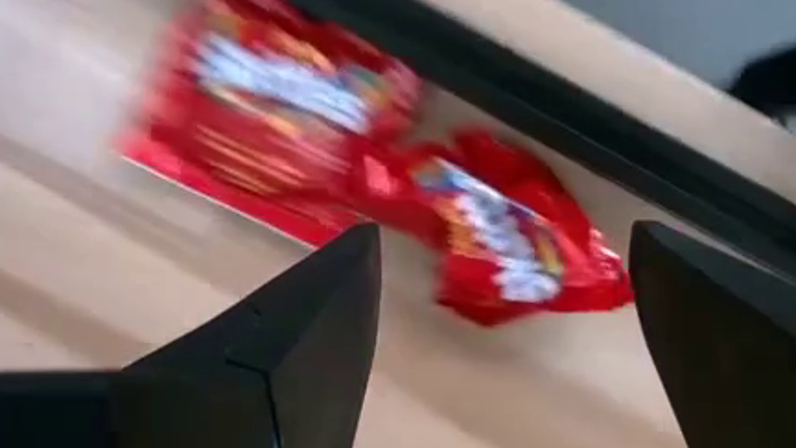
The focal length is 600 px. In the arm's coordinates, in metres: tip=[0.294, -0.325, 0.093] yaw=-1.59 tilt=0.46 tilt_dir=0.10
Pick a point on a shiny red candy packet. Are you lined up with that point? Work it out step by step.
Shiny red candy packet: at (472, 196)
Spot straight below the gripper: (506, 227)
Gap right in the image ≈ -0.010 m
Gap up in the image ≈ 0.009 m
Image right, in the arm's axes = (cos(yaw), sin(yaw)) = (cos(-1.59), sin(-1.59)) = (-0.019, -1.000)
Image up, in the arm's axes = (-sin(yaw), cos(yaw)) = (1.000, -0.019)
Move = gap right × image right + gap up × image up = -0.010 × (-0.019, -1.000) + 0.009 × (1.000, -0.019) = (0.009, 0.010) m
Goal = tip + move = (0.294, -0.325) + (0.009, 0.010) = (0.303, -0.315) m
Distance to move = √(0.009² + 0.010²) = 0.013 m
Lined up (within 0.02 m)? 0.013 < 0.02, so yes
